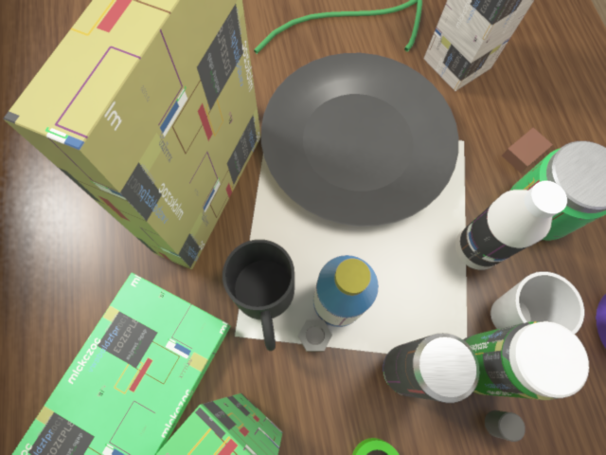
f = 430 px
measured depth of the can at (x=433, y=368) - 343 mm.
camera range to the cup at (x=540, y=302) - 470 mm.
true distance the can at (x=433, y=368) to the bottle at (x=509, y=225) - 157 mm.
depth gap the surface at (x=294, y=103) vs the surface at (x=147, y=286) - 89 mm.
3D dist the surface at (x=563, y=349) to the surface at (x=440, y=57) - 399 mm.
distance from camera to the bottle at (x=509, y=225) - 404 mm.
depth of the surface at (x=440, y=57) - 576 mm.
